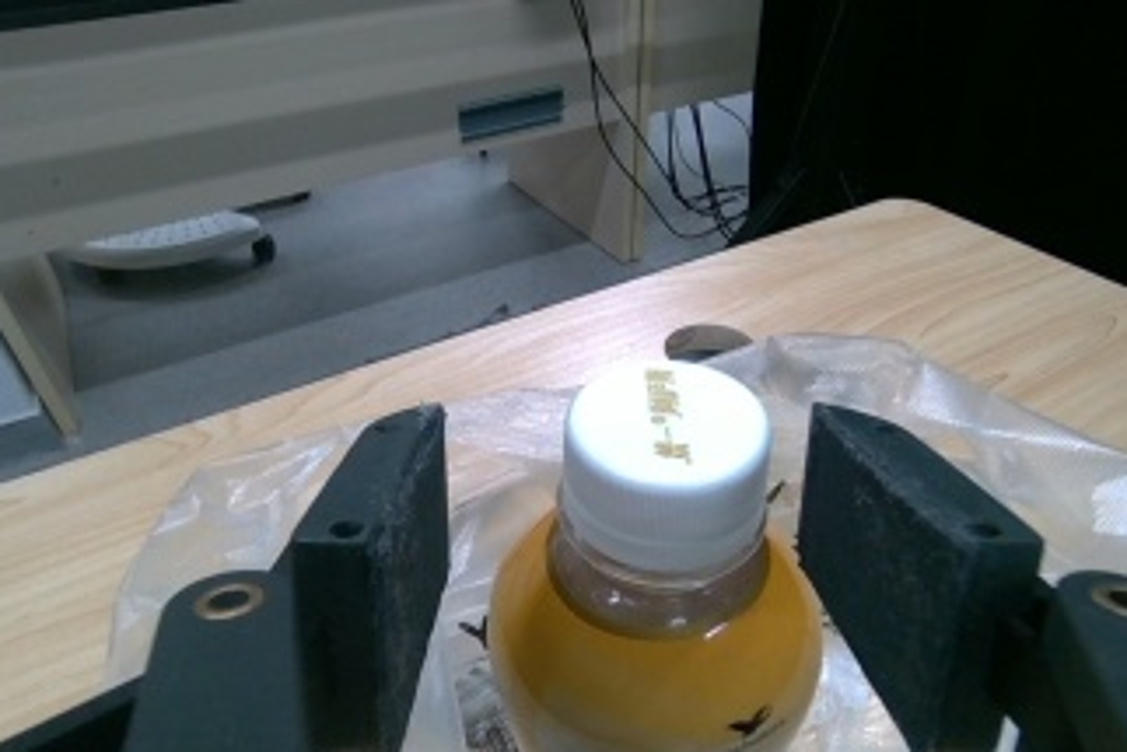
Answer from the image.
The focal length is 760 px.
> Compute the depth of the white cap @ <666, 421> in camera coordinates.
10.7 cm or so.
> the white cap @ <666, 421>, width
It measures about 2.8 cm.
> Along the viewing direction, how far away is the bottle @ <656, 652>?
That's 11.3 cm.
